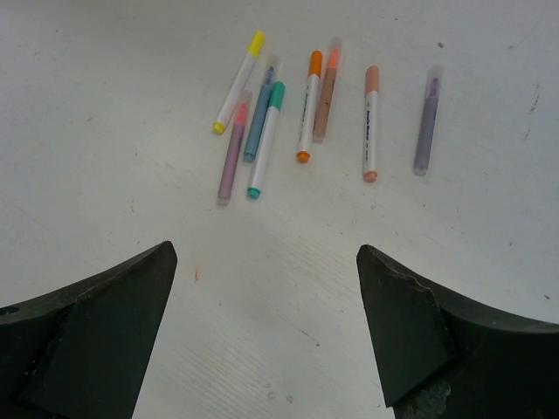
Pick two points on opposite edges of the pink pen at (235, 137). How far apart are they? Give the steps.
True span ~ 12.1 cm
Edges: (222, 204), (246, 89)
Span in pixels = sqrt((246 - 222)**2 + (204 - 89)**2) = 117 px
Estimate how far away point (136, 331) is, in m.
0.113
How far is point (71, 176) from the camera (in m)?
0.335
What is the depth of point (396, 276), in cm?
10.5
